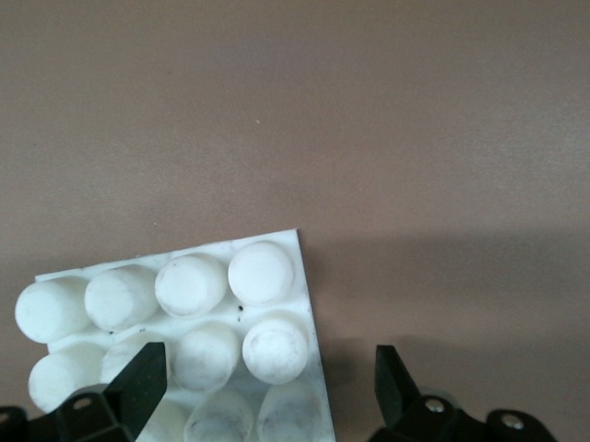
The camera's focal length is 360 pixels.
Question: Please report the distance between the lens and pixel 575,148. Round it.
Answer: 0.15 m, roughly.

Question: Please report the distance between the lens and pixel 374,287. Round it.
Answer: 0.16 m, roughly.

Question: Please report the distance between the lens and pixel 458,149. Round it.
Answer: 0.16 m, roughly.

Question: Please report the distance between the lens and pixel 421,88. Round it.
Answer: 0.16 m, roughly.

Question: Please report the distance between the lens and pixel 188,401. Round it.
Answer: 0.17 m, roughly.

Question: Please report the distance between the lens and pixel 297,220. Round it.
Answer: 0.16 m, roughly.

